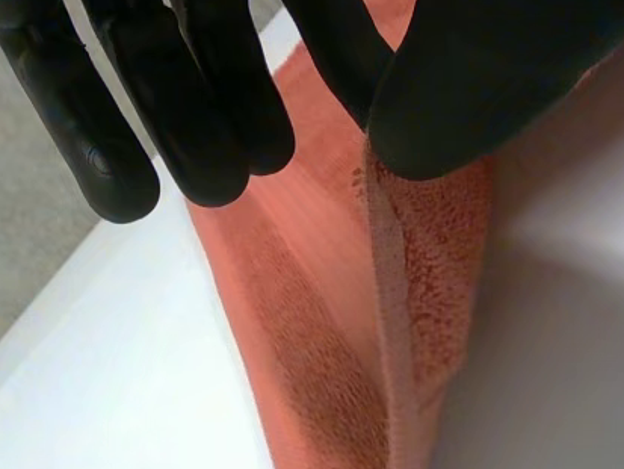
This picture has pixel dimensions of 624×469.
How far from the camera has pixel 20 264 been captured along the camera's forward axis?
63.8cm

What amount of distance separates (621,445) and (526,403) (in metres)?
0.025

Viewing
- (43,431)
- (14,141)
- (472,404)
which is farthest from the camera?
(14,141)

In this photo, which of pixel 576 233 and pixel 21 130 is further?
pixel 21 130

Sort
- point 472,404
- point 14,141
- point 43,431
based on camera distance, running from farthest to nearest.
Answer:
point 14,141
point 43,431
point 472,404

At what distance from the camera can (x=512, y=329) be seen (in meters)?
0.169

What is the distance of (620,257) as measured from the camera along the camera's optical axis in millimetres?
160

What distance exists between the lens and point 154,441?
26.5 cm

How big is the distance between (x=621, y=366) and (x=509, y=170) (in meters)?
0.084

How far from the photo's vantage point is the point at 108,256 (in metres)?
0.525

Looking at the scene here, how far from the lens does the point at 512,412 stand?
154mm

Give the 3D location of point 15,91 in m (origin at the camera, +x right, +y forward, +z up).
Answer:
(-0.309, 0.593, 0.149)

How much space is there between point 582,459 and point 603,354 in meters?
0.026

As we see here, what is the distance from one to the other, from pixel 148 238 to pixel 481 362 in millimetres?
347

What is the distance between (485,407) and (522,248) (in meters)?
0.051

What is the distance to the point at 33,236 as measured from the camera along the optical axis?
2.089ft

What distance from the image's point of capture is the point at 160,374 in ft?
0.989

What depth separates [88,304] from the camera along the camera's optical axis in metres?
0.466

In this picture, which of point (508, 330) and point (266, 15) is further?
point (266, 15)

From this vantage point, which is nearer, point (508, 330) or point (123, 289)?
point (508, 330)

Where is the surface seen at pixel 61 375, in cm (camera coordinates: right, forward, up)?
(-17.4, 40.5, -9.8)

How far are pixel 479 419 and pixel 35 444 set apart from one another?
30.4 centimetres

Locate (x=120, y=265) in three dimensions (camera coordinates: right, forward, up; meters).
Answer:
(-0.156, 0.476, -0.025)
